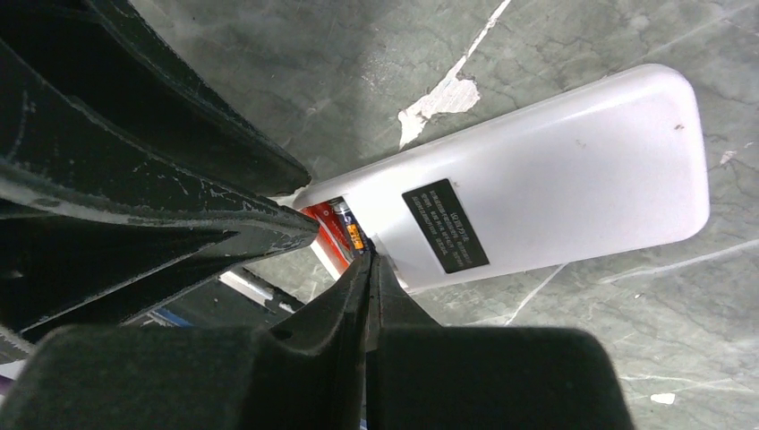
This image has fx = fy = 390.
Relative to the hand, does the black label fall on the left or right?
right
From the tips of the fingers, how far forward along the approach axis is the dark battery?
~7 mm
What lateral offset do the fingertips have to make up to be aligned with the dark battery?
6 mm left
